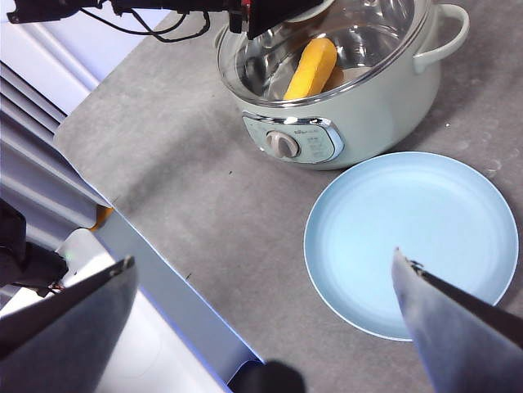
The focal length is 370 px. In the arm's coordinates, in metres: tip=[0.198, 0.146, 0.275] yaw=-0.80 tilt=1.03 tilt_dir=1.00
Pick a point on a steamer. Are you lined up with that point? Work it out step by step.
Steamer: at (359, 106)
Where the gripper would land if lowered straight down: (365, 383)
Gap right in the picture ≈ 0.043 m
Gap up in the picture ≈ 0.228 m
Picture right, in the arm's axes = (cos(yaw), sin(yaw)) = (cos(-0.80), sin(-0.80)) = (0.697, -0.717)
Picture up, in the arm's axes = (-sin(yaw), cos(yaw)) = (0.717, 0.697)
Move = gap right × picture right + gap up × picture up = 0.043 × (0.697, -0.717) + 0.228 × (0.717, 0.697) = (0.193, 0.128) m
Goal = tip + move = (0.198, 0.146) + (0.193, 0.128) = (0.391, 0.274) m
Length of the move = √(0.193² + 0.128²) = 0.232 m
Lined up (within 0.02 m)? 0.232 ≥ 0.02, so no
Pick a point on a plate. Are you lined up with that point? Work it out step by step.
Plate: at (409, 237)
Where the gripper would land if lowered straight down: (365, 383)
Gap right in the picture ≈ 0.066 m
Gap up in the picture ≈ 0.132 m
Picture right, in the arm's axes = (cos(yaw), sin(yaw)) = (cos(-0.80), sin(-0.80)) = (0.697, -0.717)
Picture up, in the arm's axes = (-sin(yaw), cos(yaw)) = (0.717, 0.697)
Move = gap right × picture right + gap up × picture up = 0.066 × (0.697, -0.717) + 0.132 × (0.717, 0.697) = (0.141, 0.045) m
Goal = tip + move = (0.198, 0.146) + (0.141, 0.045) = (0.339, 0.191) m
Length of the move = √(0.141² + 0.045²) = 0.148 m
Lined up (within 0.02 m)? 0.148 ≥ 0.02, so no
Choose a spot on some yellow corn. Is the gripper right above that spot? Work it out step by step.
Yellow corn: at (310, 70)
Where the gripper would land if lowered straight down: (365, 383)
Gap right in the picture ≈ -0.007 m
Gap up in the picture ≈ 0.339 m
Picture right, in the arm's axes = (cos(yaw), sin(yaw)) = (cos(-0.80), sin(-0.80)) = (0.697, -0.717)
Picture up, in the arm's axes = (-sin(yaw), cos(yaw)) = (0.717, 0.697)
Move = gap right × picture right + gap up × picture up = -0.007 × (0.697, -0.717) + 0.339 × (0.717, 0.697) = (0.238, 0.241) m
Goal = tip + move = (0.198, 0.146) + (0.238, 0.241) = (0.436, 0.387) m
Length of the move = √(0.238² + 0.241²) = 0.339 m
Lined up (within 0.02 m)? 0.339 ≥ 0.02, so no
